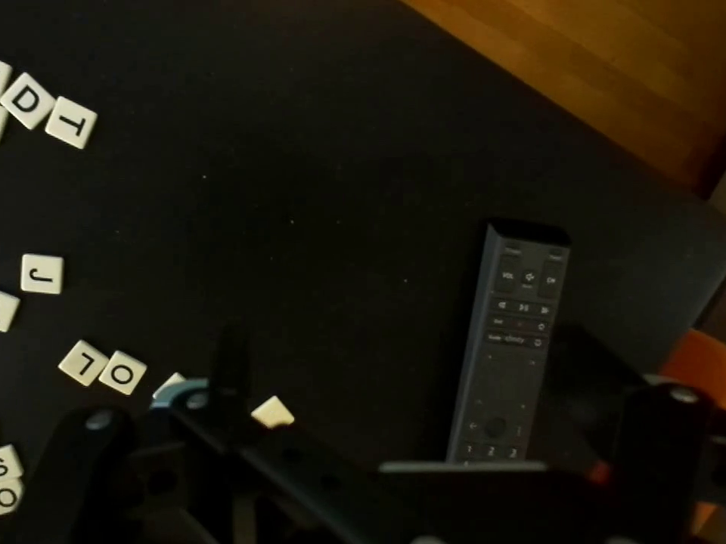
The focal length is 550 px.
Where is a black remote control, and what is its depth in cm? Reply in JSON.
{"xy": [527, 248], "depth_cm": 30.3}
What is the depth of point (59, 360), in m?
0.30
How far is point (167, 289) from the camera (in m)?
0.30
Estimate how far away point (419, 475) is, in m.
0.09
